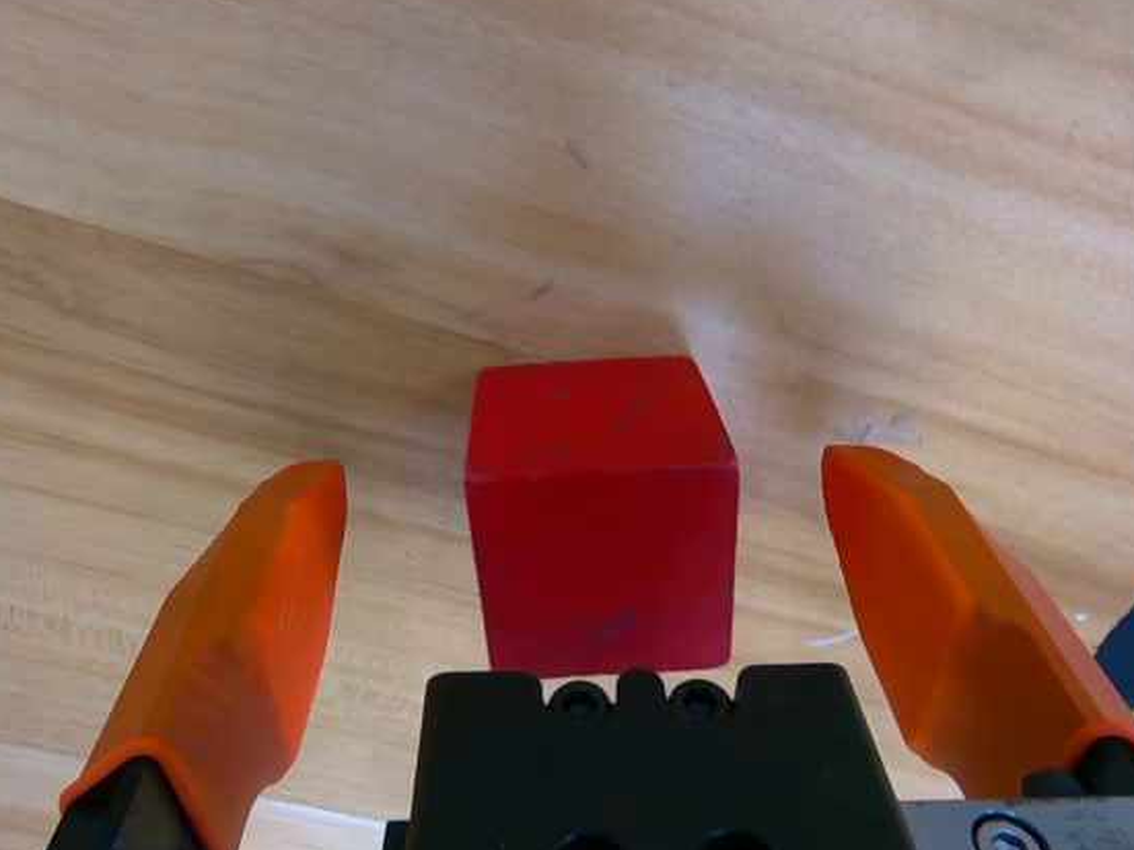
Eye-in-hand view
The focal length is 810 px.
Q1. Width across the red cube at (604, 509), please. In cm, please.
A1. 3.8 cm

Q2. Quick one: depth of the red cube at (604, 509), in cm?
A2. 11.4 cm

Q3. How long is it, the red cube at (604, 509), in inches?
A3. 2.1 in

